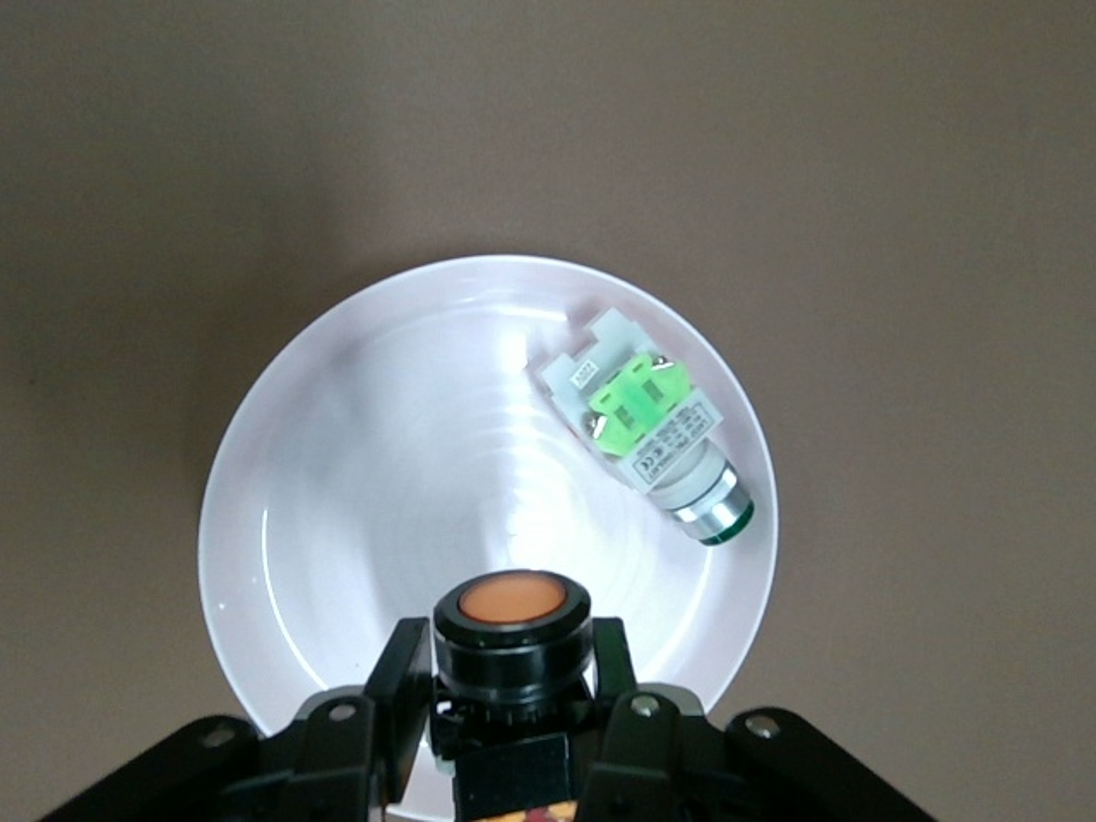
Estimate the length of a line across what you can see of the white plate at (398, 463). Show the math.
True size ≈ 17.6 cm
Opposite edges: (204, 504), (772, 473)
Apparent size = √((772 − 204)² + (504 − 473)²) = 569 px
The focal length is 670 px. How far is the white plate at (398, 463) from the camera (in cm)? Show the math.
Distance from the camera = focal length × true size / apparent size = 670 × 17.6 / 569 = 20.7 cm
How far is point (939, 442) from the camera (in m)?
0.262
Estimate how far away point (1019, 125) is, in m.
0.254
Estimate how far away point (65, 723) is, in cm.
20.1
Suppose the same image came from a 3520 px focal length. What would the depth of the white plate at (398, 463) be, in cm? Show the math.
Distance from the camera = focal length × true size / apparent size = 3520 × 17.6 / 569 = 108.9 cm
